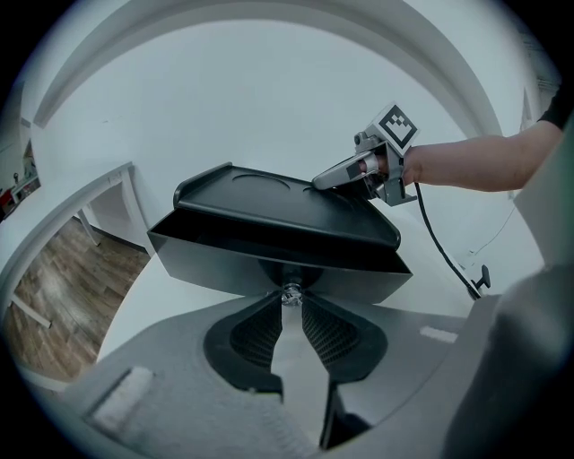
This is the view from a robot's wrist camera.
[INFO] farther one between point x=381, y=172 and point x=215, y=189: point x=381, y=172
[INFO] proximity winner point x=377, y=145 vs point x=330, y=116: point x=377, y=145
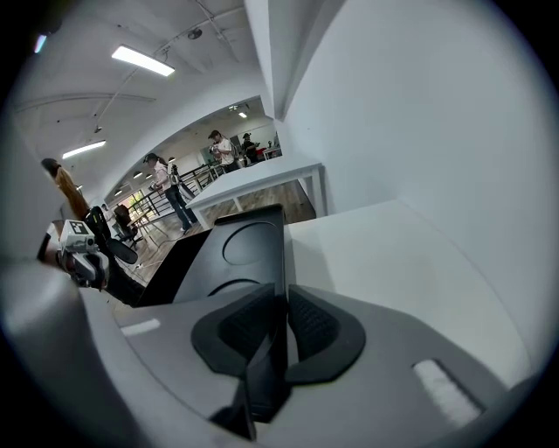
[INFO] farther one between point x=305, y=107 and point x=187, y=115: point x=187, y=115
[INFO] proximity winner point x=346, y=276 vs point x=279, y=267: point x=279, y=267
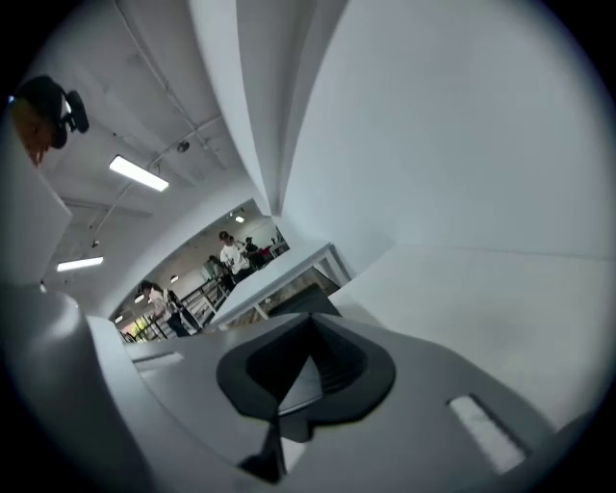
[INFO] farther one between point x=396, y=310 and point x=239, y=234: point x=239, y=234
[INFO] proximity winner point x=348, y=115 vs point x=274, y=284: point x=348, y=115
